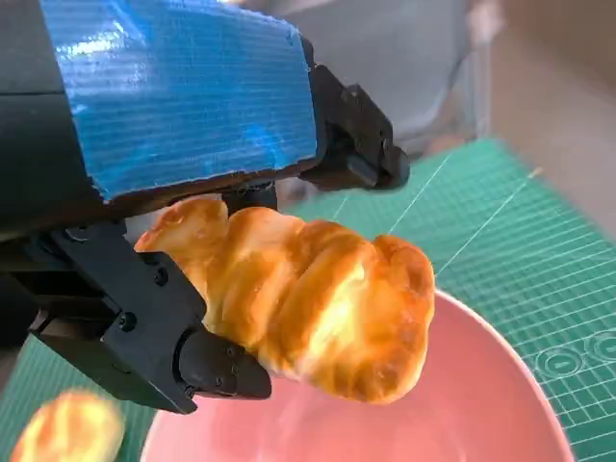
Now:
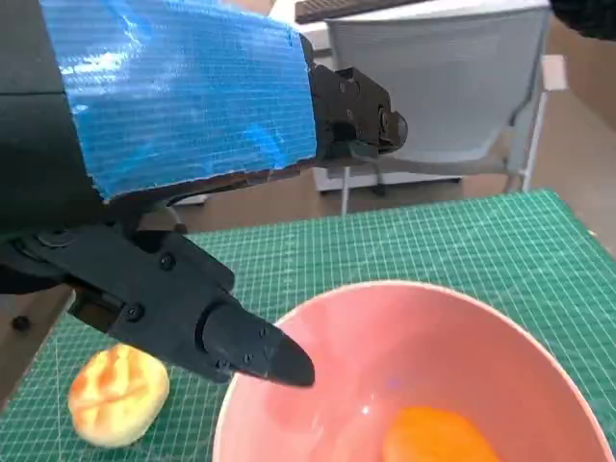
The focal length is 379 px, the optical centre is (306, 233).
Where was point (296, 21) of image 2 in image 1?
hidden
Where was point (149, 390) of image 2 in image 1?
[96, 439]
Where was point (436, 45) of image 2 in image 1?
[359, 21]
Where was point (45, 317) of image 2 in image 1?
hidden
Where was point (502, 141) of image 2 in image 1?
[448, 104]
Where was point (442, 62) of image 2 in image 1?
[369, 36]
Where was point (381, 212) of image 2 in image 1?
[324, 198]
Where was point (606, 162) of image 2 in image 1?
[558, 104]
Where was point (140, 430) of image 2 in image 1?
out of view
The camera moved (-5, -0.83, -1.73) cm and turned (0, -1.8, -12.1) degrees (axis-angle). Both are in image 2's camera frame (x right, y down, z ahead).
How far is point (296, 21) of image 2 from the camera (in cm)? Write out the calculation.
In image 1: hidden, so can't triangulate
Depth by eye ≈ 102.7 cm
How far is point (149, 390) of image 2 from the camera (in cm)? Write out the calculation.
In image 1: (96, 439)
Lens distortion: small
Without the rotation = (96, 439) rotated by (0, 1.8, 12.1) degrees = (74, 389)
Parallax in x = 74 - 149 = -75 px
Pixels from centre = 74 - 306 = -232 px
Depth = (focal length * move right - pixels from centre * move ahead) / parallax = (379 * (-5) - (-232) * (-1.73)) / (-75) = (-1895 - 401.36) / (-75) = -2296.36 / (-75) = 30.6 cm
